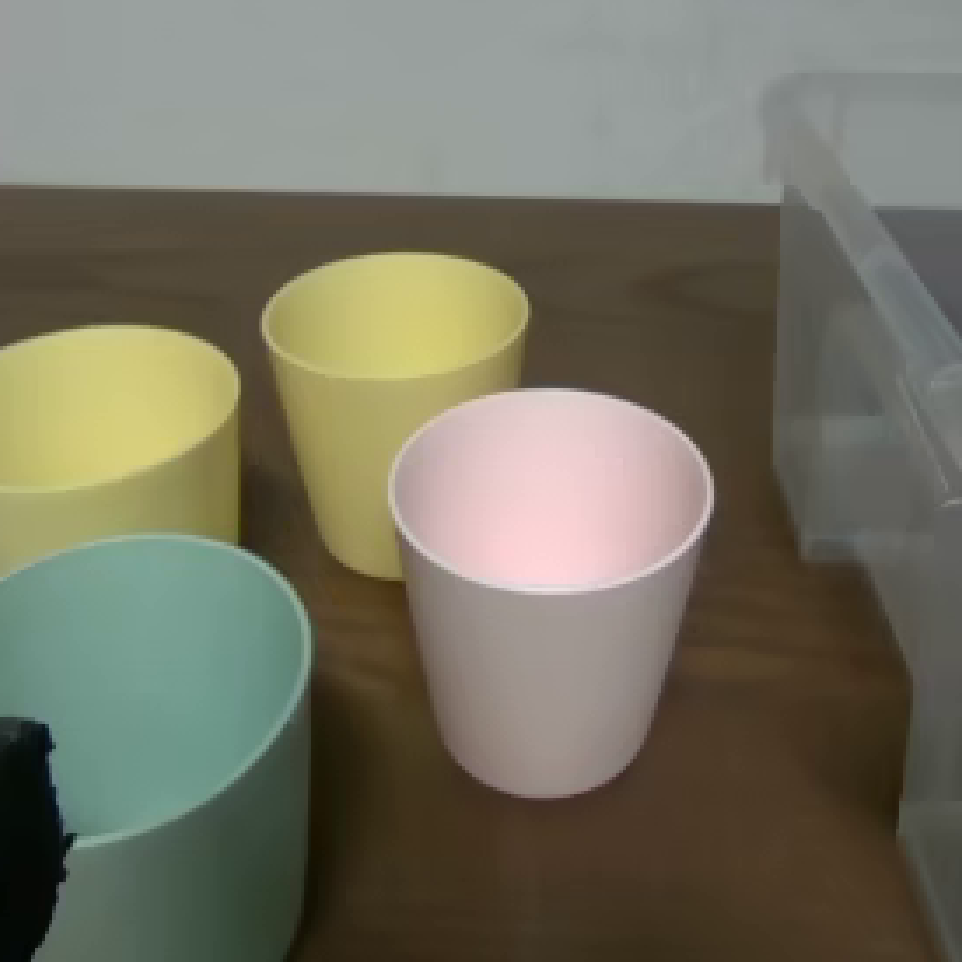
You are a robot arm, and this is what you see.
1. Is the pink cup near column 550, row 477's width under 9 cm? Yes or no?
Yes
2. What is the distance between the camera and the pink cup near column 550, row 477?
Roughly 30.4 cm
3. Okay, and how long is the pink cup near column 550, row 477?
Roughly 9.9 cm
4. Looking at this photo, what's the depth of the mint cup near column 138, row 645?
Roughly 25.3 cm
